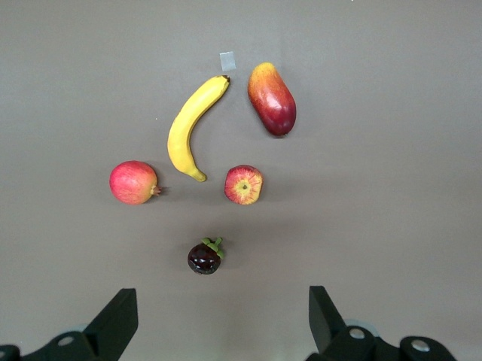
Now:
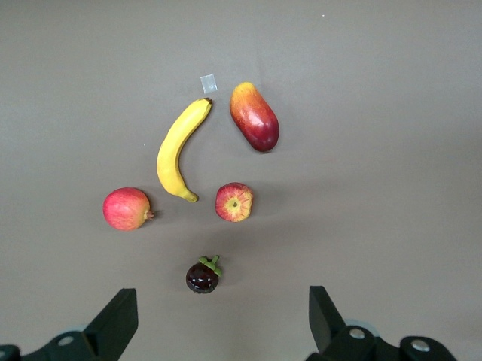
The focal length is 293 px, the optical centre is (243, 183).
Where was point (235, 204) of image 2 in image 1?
[245, 187]
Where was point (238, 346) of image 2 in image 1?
[233, 329]
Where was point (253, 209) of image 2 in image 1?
[262, 193]
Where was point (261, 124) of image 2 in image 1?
[279, 107]
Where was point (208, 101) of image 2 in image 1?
[226, 79]
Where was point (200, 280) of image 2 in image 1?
[202, 260]
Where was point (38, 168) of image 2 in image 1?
[46, 134]
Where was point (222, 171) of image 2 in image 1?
[233, 153]
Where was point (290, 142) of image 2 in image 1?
[305, 129]
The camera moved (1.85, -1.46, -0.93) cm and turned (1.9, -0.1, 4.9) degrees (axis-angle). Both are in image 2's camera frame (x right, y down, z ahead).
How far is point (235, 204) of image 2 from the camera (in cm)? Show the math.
Same point in image 1: (245, 187)
Lens distortion: small
Corrected for the turn = (245, 187) rotated by (-1.9, 0.1, -4.9) degrees = (246, 197)
Shift in x = 246 − 235 = 11 px
Pixels from centre = 246 − 243 = 3 px
Depth = (focal length × move right − pixels from centre × move ahead) ÷ shift = (293 × 1.85 − 3 × (-0.93)) ÷ 11 = (542.05 − (-2.79)) ÷ 11 = 544.84 ÷ 11 = 49.5 cm
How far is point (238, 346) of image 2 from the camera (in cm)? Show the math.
Same point in image 1: (233, 329)
Lens distortion: small
Corrected for the turn = (233, 329) rotated by (-1.9, 0.1, -4.9) degrees = (246, 342)
Shift in x = 246 − 238 = 8 px, too small to triangulate
Estimated depth ≈ 61.9 cm
